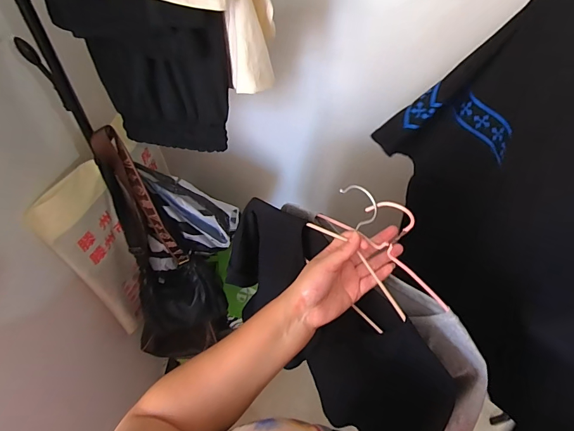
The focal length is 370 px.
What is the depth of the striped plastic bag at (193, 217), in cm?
88.4
